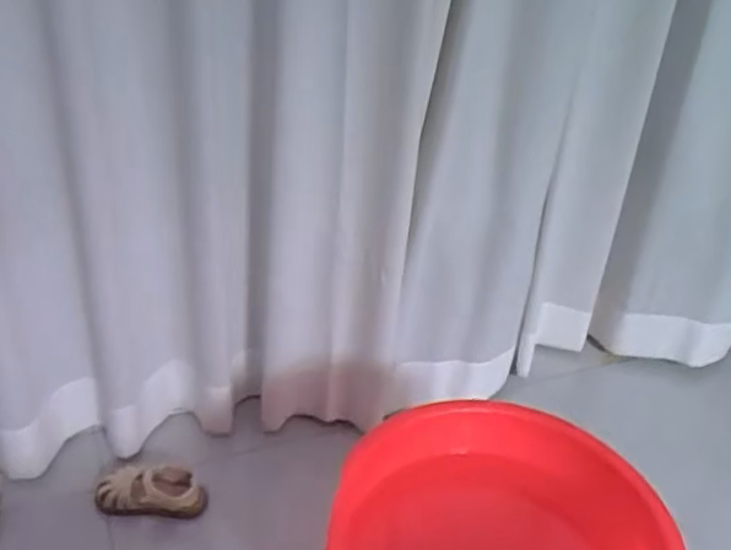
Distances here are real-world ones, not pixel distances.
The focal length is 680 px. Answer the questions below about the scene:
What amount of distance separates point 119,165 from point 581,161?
769mm

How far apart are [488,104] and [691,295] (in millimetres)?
675

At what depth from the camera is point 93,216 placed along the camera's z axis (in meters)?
0.928

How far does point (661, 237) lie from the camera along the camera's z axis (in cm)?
137.4

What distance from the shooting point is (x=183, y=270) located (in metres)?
1.009

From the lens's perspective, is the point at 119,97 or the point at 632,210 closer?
the point at 119,97

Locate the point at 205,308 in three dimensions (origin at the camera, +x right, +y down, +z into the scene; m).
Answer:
(-0.250, 0.053, 1.068)

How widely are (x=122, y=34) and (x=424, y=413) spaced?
0.509m

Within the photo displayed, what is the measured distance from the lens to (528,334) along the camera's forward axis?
1.276 m

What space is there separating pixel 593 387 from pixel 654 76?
0.592 m

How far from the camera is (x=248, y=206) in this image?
916 mm

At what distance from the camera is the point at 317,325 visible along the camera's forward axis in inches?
44.14

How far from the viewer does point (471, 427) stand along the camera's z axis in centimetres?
79.8

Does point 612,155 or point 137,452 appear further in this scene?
point 612,155

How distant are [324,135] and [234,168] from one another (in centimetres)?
14.6

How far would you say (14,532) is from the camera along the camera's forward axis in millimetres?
952

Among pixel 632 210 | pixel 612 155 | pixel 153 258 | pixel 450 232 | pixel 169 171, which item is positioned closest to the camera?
pixel 169 171

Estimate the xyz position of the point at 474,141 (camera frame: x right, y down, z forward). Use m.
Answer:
(0.165, -0.203, 1.043)

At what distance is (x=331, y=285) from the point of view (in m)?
1.060

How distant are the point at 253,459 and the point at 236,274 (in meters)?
0.310

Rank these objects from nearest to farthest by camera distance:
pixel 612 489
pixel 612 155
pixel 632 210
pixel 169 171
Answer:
pixel 612 489 < pixel 169 171 < pixel 612 155 < pixel 632 210

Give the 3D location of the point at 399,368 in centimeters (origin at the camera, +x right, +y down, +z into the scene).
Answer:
(5.6, 15.6, 113.7)

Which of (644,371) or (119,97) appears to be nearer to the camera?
(119,97)
